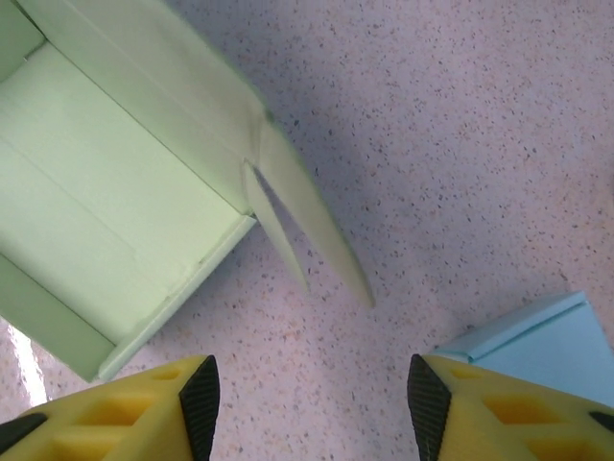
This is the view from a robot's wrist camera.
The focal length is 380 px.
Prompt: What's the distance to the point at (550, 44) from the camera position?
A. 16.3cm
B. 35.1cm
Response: B.

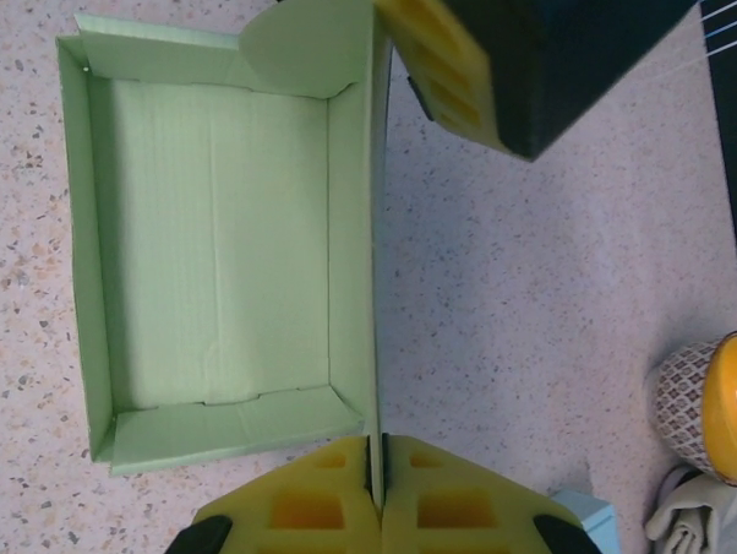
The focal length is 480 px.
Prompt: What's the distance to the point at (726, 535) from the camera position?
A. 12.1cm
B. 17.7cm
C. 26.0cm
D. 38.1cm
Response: D.

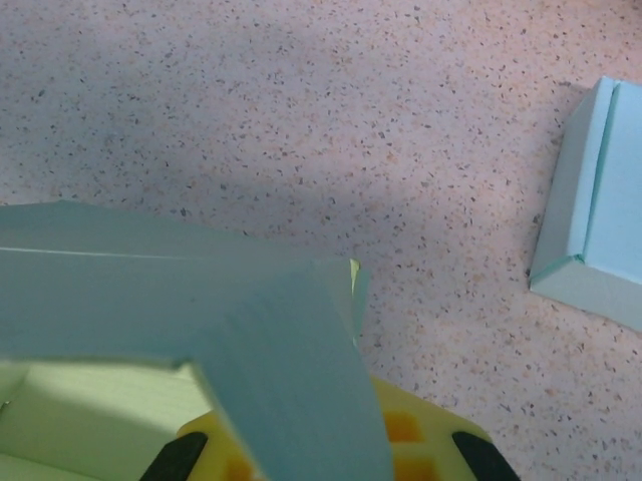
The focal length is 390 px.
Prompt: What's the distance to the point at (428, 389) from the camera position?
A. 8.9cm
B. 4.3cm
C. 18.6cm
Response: C.

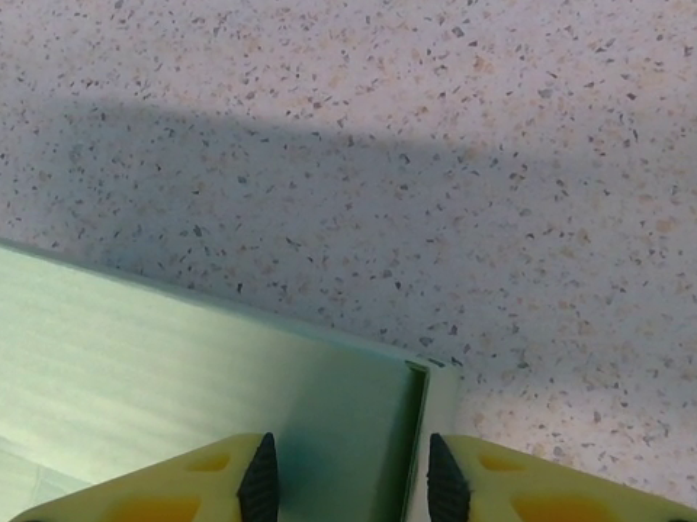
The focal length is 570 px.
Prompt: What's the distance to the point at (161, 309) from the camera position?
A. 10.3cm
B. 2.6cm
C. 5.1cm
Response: A.

